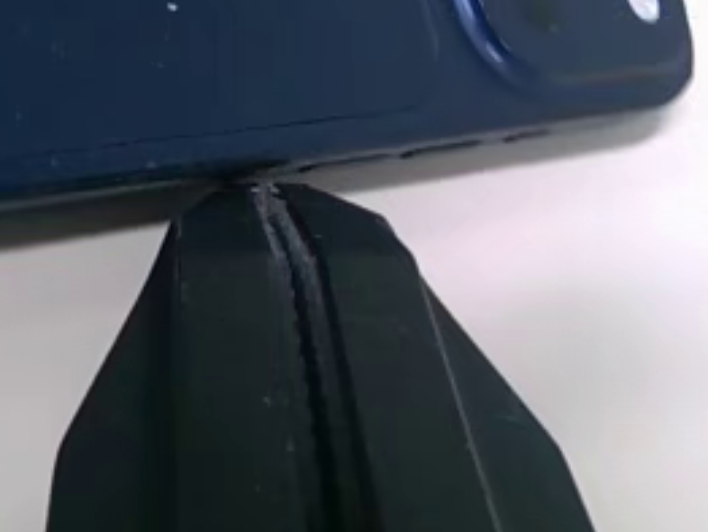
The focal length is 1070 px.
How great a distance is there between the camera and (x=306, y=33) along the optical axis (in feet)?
0.337

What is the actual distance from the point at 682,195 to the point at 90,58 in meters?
0.093

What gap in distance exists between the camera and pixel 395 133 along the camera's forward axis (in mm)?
109

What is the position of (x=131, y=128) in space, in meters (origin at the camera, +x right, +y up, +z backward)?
(-0.019, 0.012, -0.088)

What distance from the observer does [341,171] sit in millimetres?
119

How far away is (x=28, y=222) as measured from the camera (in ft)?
0.315

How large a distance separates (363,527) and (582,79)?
0.078m

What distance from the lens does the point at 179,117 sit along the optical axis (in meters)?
0.091

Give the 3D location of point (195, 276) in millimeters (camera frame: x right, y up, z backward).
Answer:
(-11, -1, -74)

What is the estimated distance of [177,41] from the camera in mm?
93

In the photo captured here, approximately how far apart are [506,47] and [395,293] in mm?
54

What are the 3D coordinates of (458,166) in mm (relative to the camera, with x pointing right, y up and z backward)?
(12, 13, -135)

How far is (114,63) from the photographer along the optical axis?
8.8cm

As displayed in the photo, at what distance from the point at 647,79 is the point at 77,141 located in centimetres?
7.6

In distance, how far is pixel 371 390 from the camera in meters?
0.067

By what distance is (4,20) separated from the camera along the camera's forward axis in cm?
8.3
